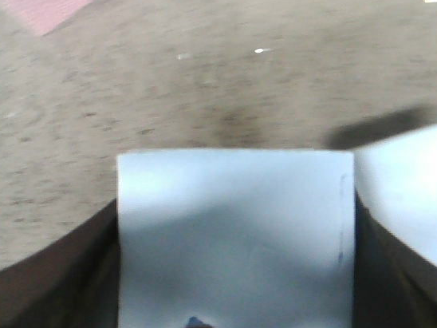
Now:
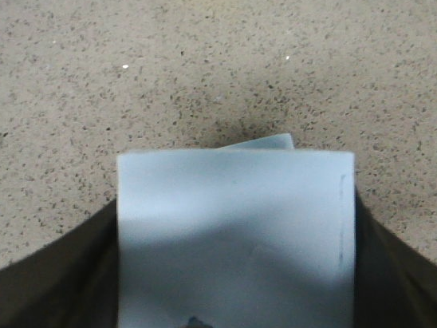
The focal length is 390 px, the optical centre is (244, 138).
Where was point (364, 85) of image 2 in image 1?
out of view
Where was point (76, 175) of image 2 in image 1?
hidden
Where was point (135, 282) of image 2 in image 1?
moved
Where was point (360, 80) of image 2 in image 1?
out of view
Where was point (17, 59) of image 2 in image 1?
[150, 51]
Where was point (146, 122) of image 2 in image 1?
[289, 109]
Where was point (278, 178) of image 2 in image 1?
moved
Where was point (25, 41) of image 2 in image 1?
[156, 30]
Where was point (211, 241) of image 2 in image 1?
moved
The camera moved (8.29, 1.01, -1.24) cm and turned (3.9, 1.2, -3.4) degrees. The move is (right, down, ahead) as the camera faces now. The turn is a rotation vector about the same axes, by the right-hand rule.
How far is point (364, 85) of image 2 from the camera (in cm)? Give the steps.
Same point in image 1: out of view, so can't triangulate
Depth ~ 26.1 cm
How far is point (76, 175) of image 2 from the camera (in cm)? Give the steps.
Same point in image 1: hidden, so can't triangulate
Depth ~ 23.4 cm
